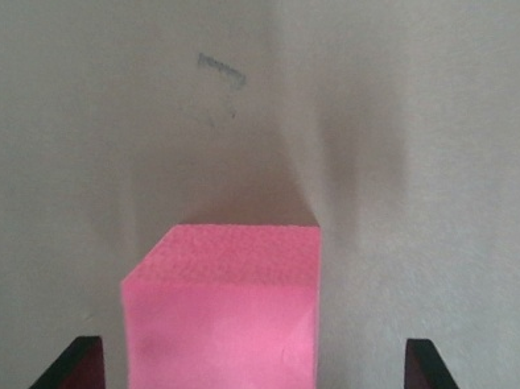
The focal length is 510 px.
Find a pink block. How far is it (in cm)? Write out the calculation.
Pixel: (222, 297)
Edges: (128, 341), (314, 345)
Apparent span = sqrt((314 - 128)^2 + (345 - 341)^2) = 186 px
Actual span: about 5.5 cm
Depth = focal length * actual span / apparent span = 510 * 5.5 / 186 = 15.1 cm
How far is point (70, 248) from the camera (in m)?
0.213
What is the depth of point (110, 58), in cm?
19.7
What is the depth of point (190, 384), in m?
0.152
